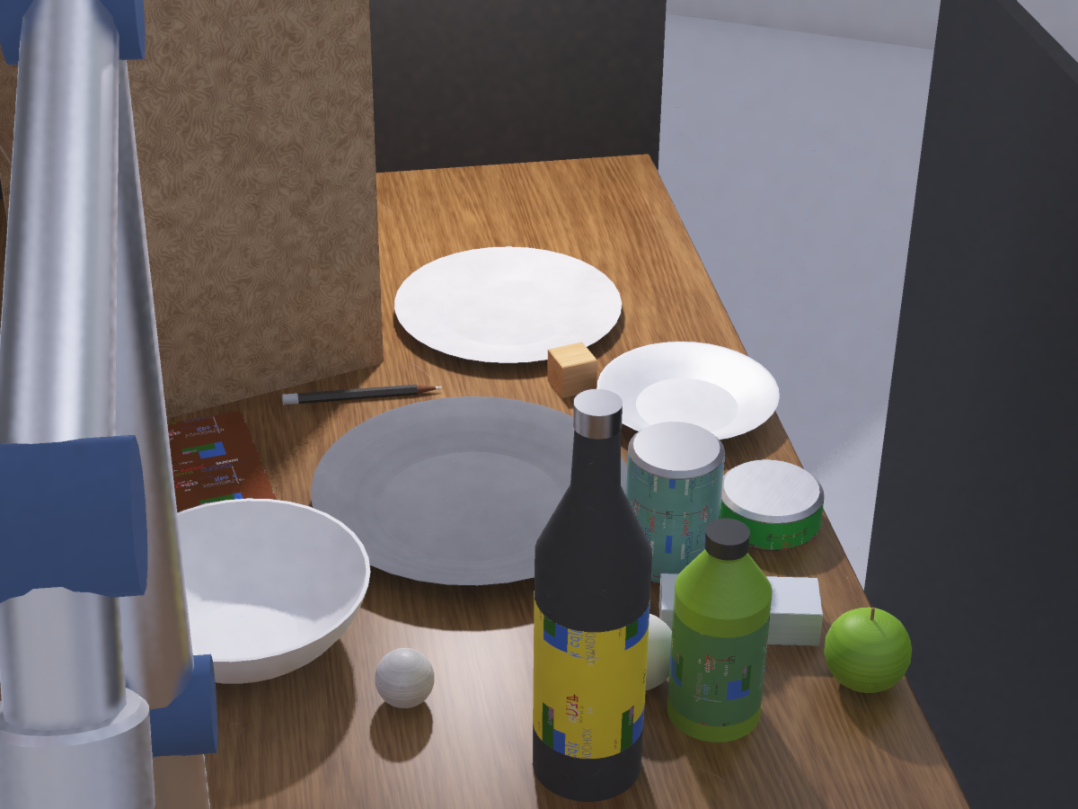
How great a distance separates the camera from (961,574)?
2231mm

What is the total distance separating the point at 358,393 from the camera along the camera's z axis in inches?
68.61

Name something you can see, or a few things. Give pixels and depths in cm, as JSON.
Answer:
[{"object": "bottle", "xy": [591, 620], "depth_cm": 124.9}, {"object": "cube", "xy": [571, 369], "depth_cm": 173.8}]

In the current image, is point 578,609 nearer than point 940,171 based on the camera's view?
Yes

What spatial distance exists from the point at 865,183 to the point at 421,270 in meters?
1.854

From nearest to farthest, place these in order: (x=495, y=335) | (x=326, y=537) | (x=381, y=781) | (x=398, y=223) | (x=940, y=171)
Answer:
1. (x=381, y=781)
2. (x=326, y=537)
3. (x=495, y=335)
4. (x=398, y=223)
5. (x=940, y=171)

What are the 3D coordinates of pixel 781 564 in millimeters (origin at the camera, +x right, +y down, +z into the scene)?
(192, 127, 1556)

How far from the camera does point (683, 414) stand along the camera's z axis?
172.5 centimetres

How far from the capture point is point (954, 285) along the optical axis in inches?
85.62

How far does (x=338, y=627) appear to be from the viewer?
1398 mm

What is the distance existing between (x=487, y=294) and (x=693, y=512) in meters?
0.476

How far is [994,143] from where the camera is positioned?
202.6 centimetres

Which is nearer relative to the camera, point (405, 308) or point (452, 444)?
point (452, 444)

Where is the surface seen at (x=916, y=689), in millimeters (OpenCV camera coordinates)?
(466, 352, 2421)

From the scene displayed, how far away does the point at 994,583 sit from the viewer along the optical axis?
2.135 m

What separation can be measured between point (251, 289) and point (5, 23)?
81.6cm

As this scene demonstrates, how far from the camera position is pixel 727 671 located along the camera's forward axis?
4.433 feet

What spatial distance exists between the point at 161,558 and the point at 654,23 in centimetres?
117.5
